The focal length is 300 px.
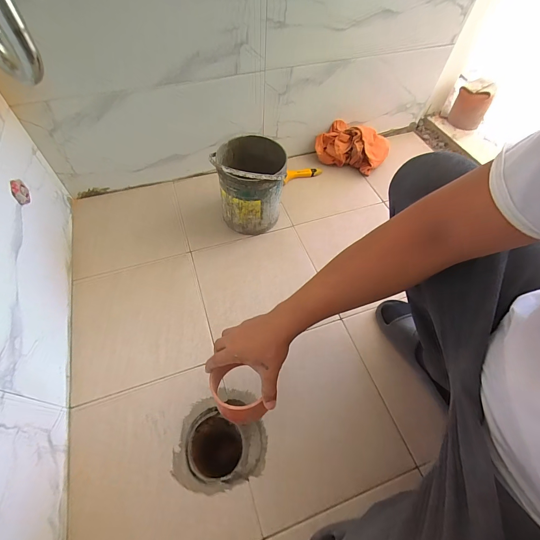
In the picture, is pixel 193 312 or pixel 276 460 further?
pixel 193 312

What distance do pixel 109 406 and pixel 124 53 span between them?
73.0 cm

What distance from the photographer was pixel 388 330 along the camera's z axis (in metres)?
0.685

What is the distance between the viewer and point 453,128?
106.8 centimetres

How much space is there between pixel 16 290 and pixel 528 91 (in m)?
2.161

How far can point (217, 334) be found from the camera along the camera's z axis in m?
0.674

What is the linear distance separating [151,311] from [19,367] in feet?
0.853

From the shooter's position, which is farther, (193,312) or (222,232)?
(222,232)

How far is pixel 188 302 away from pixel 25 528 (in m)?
0.425

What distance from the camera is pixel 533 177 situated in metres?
0.247

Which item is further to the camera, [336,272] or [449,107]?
[449,107]

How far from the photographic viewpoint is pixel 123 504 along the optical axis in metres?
0.536

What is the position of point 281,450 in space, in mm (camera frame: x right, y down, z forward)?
(20, 342, 588)

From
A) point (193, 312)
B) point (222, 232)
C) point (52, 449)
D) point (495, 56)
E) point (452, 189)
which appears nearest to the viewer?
point (452, 189)

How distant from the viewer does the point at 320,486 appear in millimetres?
561

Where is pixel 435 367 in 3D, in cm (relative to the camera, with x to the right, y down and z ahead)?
(30.7, 18.0, 57.7)

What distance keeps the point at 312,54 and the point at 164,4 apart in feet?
1.337

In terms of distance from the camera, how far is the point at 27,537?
15.90 inches

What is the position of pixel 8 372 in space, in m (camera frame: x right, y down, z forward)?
(-0.395, 0.152, 0.439)

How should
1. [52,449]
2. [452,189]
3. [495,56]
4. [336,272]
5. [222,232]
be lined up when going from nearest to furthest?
[452,189], [336,272], [52,449], [222,232], [495,56]

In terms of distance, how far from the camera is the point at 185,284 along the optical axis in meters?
0.727

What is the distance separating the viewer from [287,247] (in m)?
0.817

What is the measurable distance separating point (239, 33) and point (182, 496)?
956 mm
